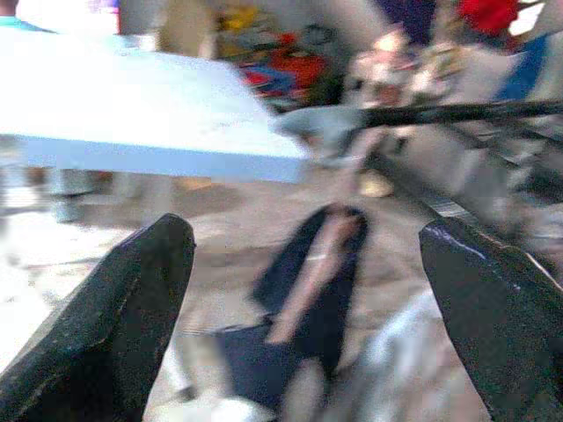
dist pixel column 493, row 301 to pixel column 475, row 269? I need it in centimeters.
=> 0.8 cm
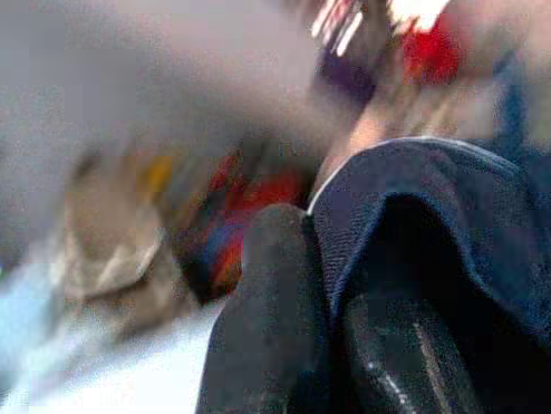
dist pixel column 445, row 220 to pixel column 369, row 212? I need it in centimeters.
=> 1.1 cm
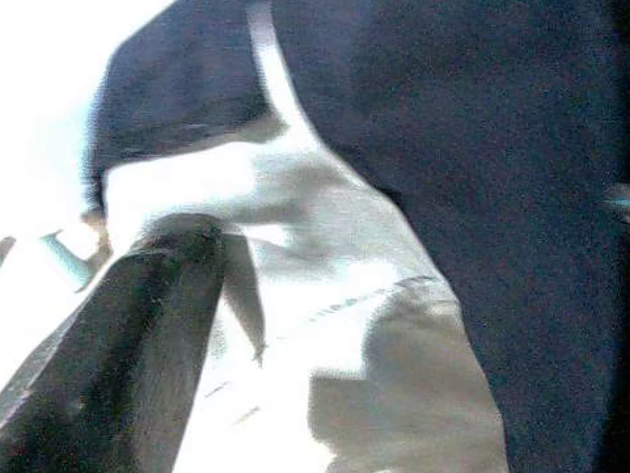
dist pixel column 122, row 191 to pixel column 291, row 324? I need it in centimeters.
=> 4.1 cm
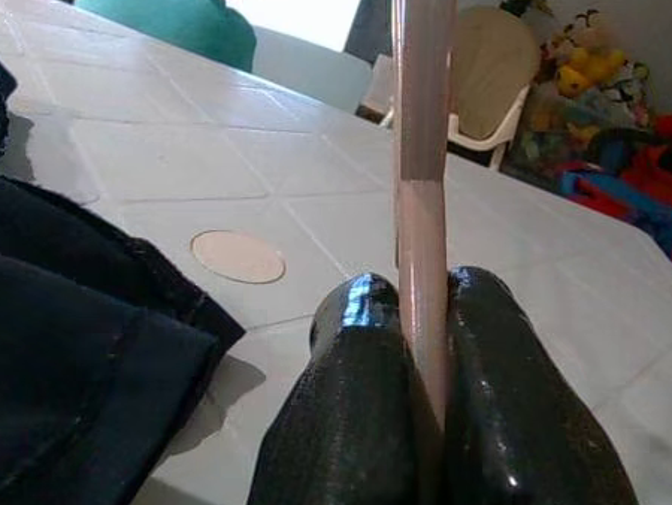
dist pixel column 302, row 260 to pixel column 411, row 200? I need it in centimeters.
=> 24.1 cm
